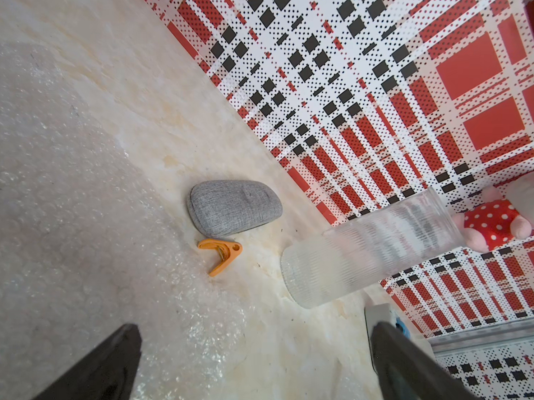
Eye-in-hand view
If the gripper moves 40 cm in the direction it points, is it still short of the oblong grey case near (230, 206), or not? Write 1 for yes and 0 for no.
0

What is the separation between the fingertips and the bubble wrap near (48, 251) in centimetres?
around 14.6 cm

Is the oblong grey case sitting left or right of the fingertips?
left

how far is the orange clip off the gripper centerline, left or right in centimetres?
left 2.5 cm

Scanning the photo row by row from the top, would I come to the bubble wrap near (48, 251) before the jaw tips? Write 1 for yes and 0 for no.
1

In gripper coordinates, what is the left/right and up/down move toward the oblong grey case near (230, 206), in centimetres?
left 2.5 cm, down 3.6 cm

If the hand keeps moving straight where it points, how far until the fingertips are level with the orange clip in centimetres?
around 14.8 cm

